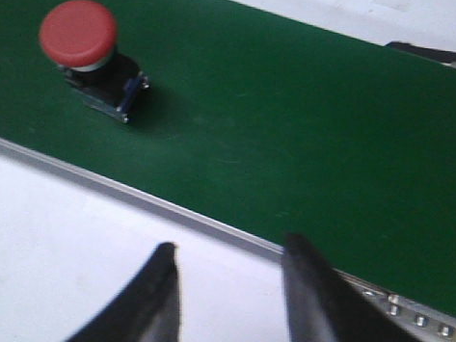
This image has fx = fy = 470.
Lining up the fingers on the red button at (78, 31) means moving them 7.5 centimeters to the left and 4.2 centimeters up.
Only counting the approach direction, the red button at (78, 31) is forward of the fingertip plane by 13.4 centimeters.
